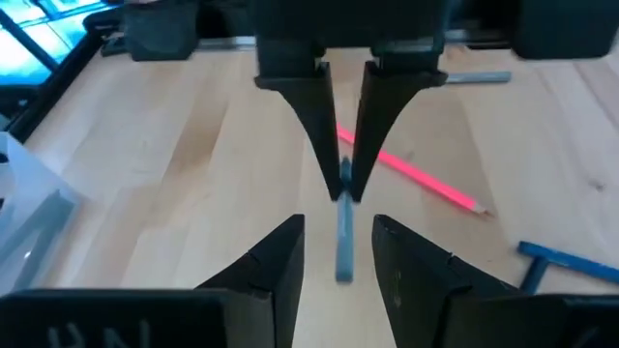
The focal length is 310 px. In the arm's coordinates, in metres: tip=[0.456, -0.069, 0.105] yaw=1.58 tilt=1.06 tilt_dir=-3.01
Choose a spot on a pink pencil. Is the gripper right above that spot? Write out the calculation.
Pink pencil: pixel (408, 171)
Spot straight below the gripper: (367, 319)
Gap right in the image ≈ 0.044 m
Gap up in the image ≈ 0.105 m
Image right, in the arm's axes = (cos(yaw), sin(yaw)) = (cos(1.58), sin(1.58)) = (-0.009, 1.000)
Image up, in the arm's axes = (-sin(yaw), cos(yaw)) = (-1.000, -0.009)
Move = gap right × image right + gap up × image up = 0.044 × (-0.009, 1.000) + 0.105 × (-1.000, -0.009) = (-0.105, 0.043) m
Goal = tip + move = (0.456, -0.069) + (-0.105, 0.043) = (0.351, -0.026) m
Length of the move = √((-0.105)² + 0.043²) = 0.113 m
Lined up (within 0.02 m)? 0.113 ≥ 0.02, so no
